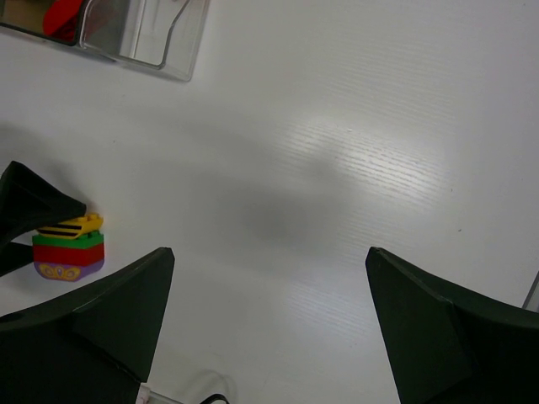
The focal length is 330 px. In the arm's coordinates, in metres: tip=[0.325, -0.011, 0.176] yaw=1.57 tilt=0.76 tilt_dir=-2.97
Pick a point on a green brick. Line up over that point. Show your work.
Green brick: pixel (88, 240)
Going straight down, the gripper lands at: (300, 207)
Error right in the image ≈ -0.228 m
Error up in the image ≈ -0.037 m
Image right, in the arm's axes = (cos(yaw), sin(yaw)) = (cos(1.57), sin(1.57)) = (0.001, 1.000)
Image up, in the arm's axes = (-sin(yaw), cos(yaw)) = (-1.000, 0.001)
Move = error right · image right + error up · image up = -0.228 · (0.001, 1.000) + (-0.037) · (-1.000, 0.001) = (0.037, -0.228) m
Target = tip + move = (0.325, -0.011) + (0.037, -0.228) = (0.362, -0.239) m
Length of the move = √(0.037² + (-0.228)²) = 0.231 m
Already lined up (within 0.02 m)? 0.231 ≥ 0.02, so no
